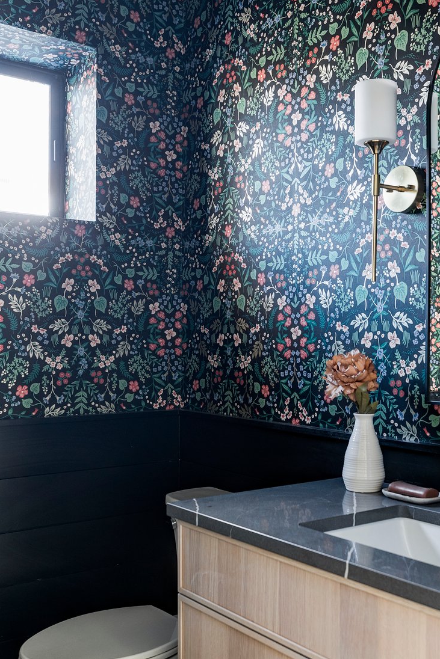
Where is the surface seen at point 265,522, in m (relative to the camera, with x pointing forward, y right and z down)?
(1.59, 0.10, 0.40)

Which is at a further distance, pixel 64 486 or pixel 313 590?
pixel 64 486

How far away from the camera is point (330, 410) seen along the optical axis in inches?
87.5

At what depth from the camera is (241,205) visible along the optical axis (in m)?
2.63

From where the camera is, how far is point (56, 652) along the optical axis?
6.74 feet

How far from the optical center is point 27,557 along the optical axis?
8.32ft

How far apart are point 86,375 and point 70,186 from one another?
721 millimetres

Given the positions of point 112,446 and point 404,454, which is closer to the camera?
point 404,454

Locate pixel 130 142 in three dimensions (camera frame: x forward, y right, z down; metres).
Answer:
(2.82, -0.33, -0.69)

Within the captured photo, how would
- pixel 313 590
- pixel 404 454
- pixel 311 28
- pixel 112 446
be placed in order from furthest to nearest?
pixel 112 446, pixel 311 28, pixel 404 454, pixel 313 590

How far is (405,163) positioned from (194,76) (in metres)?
1.21

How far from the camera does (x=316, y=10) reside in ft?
7.50

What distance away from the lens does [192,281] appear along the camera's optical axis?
2897 mm

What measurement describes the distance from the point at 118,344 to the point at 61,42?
1075mm

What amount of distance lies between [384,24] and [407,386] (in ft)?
3.22

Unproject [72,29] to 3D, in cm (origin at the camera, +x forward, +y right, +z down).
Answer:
(269, -51, -105)

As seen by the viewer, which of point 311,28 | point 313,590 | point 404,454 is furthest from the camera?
point 311,28

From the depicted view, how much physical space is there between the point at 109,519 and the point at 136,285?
0.84 meters

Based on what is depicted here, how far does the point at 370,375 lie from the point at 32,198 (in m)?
1.55

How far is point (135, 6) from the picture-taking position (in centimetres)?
285

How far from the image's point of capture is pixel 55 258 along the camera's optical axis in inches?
104

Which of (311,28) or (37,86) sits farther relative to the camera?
(37,86)

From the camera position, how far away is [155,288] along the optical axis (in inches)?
113
